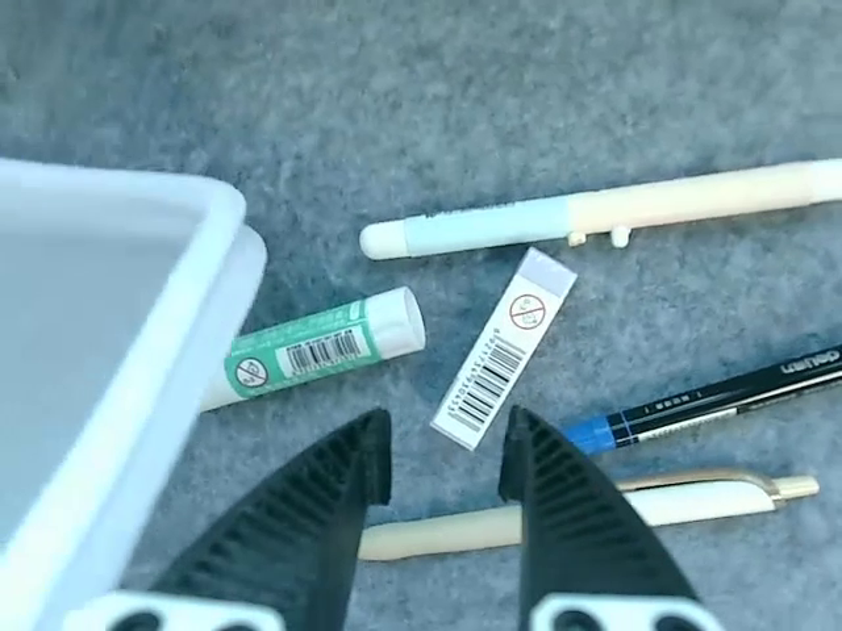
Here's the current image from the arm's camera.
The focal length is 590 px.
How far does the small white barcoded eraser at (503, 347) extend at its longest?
6.0cm
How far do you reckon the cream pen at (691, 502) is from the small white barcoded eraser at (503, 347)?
7.1cm
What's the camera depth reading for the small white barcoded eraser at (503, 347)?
17.0cm
